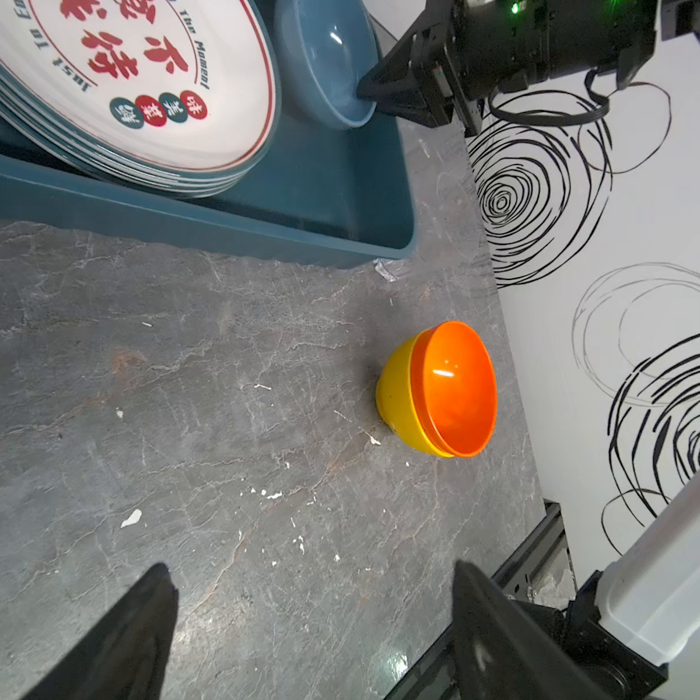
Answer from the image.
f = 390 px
Q: Find the blue bowl at (x=325, y=39) in the image. Is the orange bowl at (x=453, y=382) to the right or left of it?
A: right
Q: Hey, can you tell whether the top plate at (x=153, y=76) is left or right of the gripper in this picture?
A: left
Q: What's the horizontal direction, as seen in this image, that the yellow bowl at (x=395, y=385) should be moved to line up with the gripper?
A: left
Q: Moving the top plate at (x=153, y=76) horizontally to reach the dark teal plastic bin at (x=321, y=207): right or left?
A: right
Q: Does moving the top plate at (x=153, y=76) to where the dark teal plastic bin at (x=321, y=207) is mean moving it farther from the camera or closer to the camera?
A: farther
Q: Up or down in the image: which way must the orange bowl at (x=453, y=382) move to reach the dark teal plastic bin at (x=321, y=207)?
A: up
